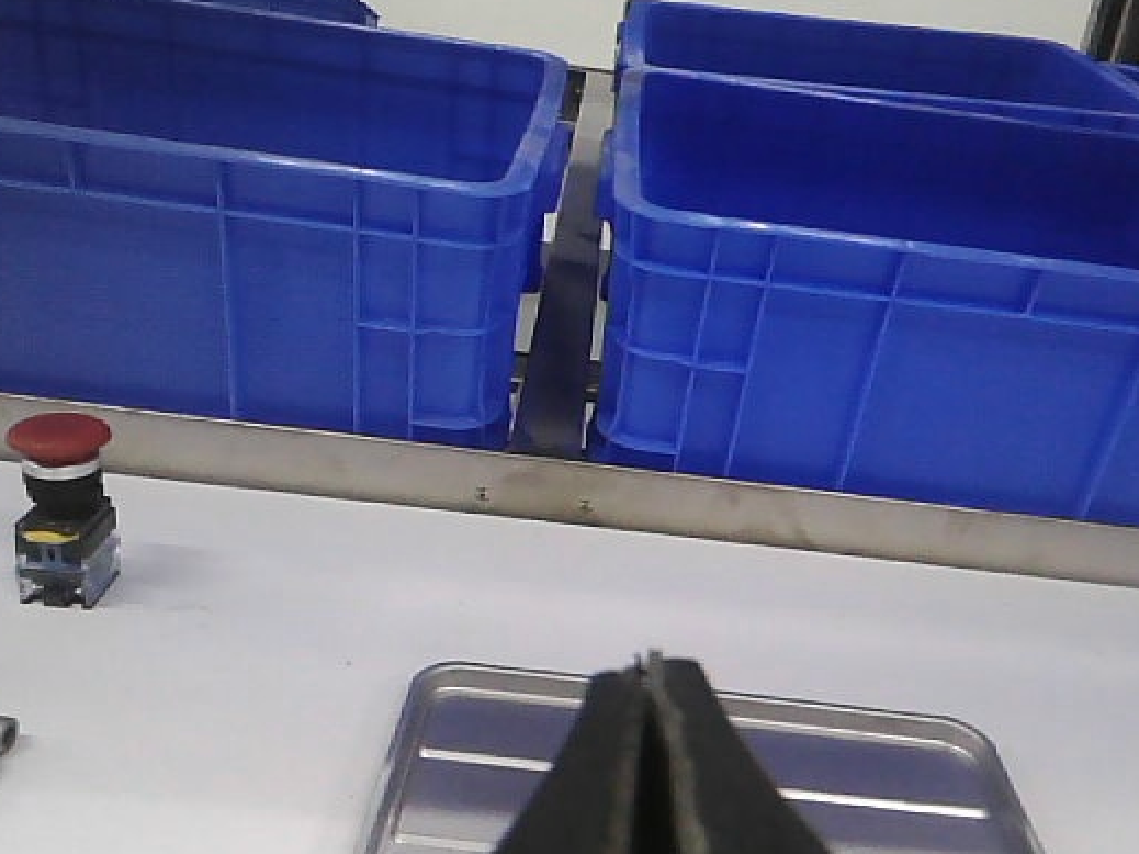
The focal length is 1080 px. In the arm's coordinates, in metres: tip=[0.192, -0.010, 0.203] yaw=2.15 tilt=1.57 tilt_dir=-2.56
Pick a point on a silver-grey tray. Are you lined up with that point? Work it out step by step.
Silver-grey tray: at (909, 795)
Going straight down, the gripper lands: below the image
Gap right in the image ~ 0.122 m
Gap up in the image ~ 0.251 m
Image right, in the arm's axes = (cos(yaw), sin(yaw)) = (cos(2.15), sin(2.15)) = (-0.547, 0.837)
Image up, in the arm's axes = (-sin(yaw), cos(yaw)) = (-0.837, -0.547)
Move = gap right * image right + gap up * image up = 0.122 * (-0.547, 0.837) + 0.251 * (-0.837, -0.547) = (-0.277, -0.035) m
Goal = tip + move = (0.192, -0.010) + (-0.277, -0.035) = (-0.085, -0.045) m
Length of the move = sqrt((-0.277)**2 + (-0.035)**2) = 0.279 m
Lined up (within 0.02 m)? 0.279 >= 0.02, so no
